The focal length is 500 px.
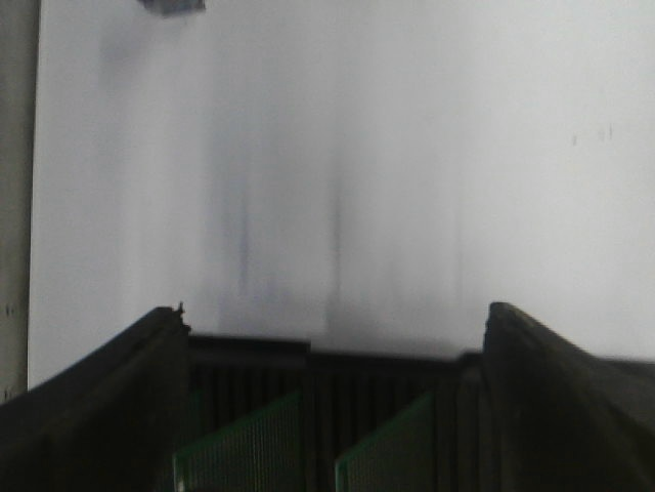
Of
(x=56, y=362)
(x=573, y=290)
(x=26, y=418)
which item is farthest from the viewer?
(x=56, y=362)

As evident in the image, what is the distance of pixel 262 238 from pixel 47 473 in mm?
230

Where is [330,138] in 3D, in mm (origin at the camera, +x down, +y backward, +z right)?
(-49, -285, 1)

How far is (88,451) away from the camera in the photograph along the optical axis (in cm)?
7.3

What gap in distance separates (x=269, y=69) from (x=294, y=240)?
0.102m

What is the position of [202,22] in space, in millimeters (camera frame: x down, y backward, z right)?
(-124, -310, -77)

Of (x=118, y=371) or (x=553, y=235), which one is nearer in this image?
(x=118, y=371)

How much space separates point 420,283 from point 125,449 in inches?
7.90

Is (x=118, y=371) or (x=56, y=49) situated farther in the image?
(x=56, y=49)

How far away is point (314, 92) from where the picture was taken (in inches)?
11.38

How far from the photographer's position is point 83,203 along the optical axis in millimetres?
321

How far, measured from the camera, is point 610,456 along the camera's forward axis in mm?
66

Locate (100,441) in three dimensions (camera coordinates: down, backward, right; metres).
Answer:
(0.033, -0.077, -0.034)

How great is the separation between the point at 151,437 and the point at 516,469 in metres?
0.071

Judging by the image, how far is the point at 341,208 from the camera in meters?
0.281

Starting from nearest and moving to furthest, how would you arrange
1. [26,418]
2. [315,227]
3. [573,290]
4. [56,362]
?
[26,418], [573,290], [315,227], [56,362]

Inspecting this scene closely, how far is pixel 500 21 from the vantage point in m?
0.267

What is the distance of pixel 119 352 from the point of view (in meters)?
0.090

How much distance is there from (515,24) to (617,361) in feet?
0.576

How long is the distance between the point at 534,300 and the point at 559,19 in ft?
0.468

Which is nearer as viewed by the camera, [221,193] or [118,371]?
[118,371]

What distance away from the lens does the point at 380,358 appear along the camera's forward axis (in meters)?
0.266

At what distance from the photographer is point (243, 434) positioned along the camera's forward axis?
0.227 meters
